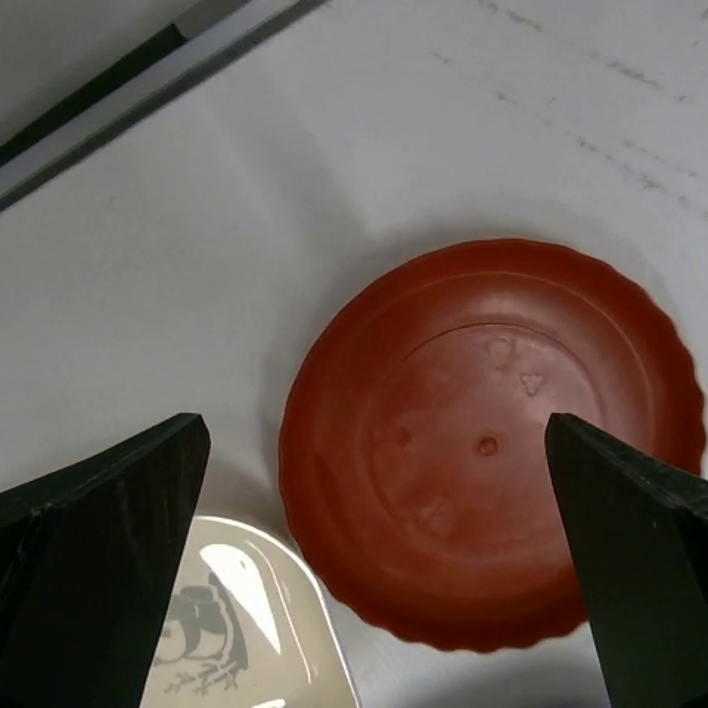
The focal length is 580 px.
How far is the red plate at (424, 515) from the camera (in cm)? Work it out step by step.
True size ~ 17.4 cm
Edges: (351, 606), (613, 270)
Size in the image = sqrt((613 - 351)**2 + (606 - 270)**2) = 426 px
Depth = focal length * true size / size in the image = 580 * 17.4 / 426 = 23.7 cm
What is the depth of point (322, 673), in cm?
26.0
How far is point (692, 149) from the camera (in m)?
0.229
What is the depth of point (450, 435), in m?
0.244
